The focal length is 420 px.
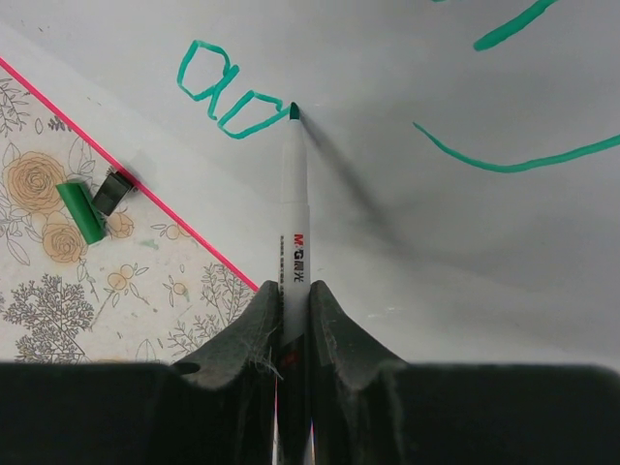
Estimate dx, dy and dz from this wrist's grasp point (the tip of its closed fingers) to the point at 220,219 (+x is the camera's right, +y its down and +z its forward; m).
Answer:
(-0.048, -0.028, 0.099)

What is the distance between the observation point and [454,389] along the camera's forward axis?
0.03 metres

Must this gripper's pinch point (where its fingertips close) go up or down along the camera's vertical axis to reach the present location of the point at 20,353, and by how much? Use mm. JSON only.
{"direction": "down", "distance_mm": 64}

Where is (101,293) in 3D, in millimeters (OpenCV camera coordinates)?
(-142, 41, 279)

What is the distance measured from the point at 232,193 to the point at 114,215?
0.09m

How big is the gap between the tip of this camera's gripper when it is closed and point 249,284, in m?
0.11

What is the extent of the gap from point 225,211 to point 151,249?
67 mm

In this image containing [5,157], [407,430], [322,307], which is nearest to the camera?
[407,430]

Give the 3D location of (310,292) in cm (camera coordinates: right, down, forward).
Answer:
(0.0, 1.8, 12.9)

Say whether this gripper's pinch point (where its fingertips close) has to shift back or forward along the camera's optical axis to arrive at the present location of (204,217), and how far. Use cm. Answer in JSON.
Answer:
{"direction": "forward", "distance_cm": 9.8}

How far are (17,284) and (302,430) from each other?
0.832 ft

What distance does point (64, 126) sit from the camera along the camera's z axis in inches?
10.18

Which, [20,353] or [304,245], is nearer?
[304,245]

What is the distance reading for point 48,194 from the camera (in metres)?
0.26

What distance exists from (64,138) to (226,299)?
0.483ft

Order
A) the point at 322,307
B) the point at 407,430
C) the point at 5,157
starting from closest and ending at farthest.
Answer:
the point at 407,430 → the point at 322,307 → the point at 5,157

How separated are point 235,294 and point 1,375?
25.7 centimetres

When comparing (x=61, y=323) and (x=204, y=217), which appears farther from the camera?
(x=61, y=323)

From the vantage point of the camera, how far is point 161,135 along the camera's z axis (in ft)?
0.78

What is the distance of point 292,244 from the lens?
0.13m

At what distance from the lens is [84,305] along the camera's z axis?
10.99 inches

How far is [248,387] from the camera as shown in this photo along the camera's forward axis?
0.204ft

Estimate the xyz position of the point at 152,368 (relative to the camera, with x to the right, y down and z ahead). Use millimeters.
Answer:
(-13, 11, 33)

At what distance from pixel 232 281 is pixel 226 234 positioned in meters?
0.05

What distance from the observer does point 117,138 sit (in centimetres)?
23.5

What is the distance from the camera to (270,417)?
9.7cm
